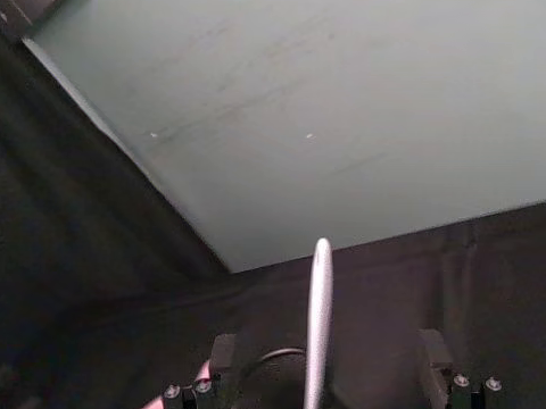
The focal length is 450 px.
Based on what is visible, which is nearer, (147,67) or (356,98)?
(356,98)

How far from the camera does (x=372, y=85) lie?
2.377 ft

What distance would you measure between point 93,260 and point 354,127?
645 millimetres

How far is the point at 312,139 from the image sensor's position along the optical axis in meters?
0.832

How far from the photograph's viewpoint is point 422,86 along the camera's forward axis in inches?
27.41

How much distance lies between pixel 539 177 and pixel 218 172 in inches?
24.26

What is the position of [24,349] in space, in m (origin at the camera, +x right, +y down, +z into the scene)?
(-0.502, 0.293, 0.945)

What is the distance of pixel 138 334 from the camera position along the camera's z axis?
691 millimetres

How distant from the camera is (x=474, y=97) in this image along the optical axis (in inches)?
26.64

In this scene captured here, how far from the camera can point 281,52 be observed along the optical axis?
74.5cm

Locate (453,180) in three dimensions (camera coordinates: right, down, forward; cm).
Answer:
(32.3, -4.4, 78.4)

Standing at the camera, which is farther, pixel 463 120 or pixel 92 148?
pixel 92 148

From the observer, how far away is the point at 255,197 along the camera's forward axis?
0.979 meters

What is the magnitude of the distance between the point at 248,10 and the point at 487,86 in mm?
397

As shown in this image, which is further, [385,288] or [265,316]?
[265,316]

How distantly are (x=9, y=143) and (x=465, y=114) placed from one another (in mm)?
870

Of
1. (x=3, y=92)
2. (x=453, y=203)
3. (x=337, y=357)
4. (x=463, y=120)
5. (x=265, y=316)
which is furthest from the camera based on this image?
(x=3, y=92)

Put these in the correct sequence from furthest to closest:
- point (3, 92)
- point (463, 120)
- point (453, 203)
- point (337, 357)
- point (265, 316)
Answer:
point (3, 92)
point (453, 203)
point (463, 120)
point (265, 316)
point (337, 357)

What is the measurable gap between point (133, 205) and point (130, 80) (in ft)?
0.935

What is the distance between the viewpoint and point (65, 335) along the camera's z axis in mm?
872

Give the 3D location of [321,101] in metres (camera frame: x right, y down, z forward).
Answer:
(0.085, -0.181, 0.776)

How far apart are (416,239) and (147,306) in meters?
0.468

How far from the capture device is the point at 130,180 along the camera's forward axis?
1010 millimetres
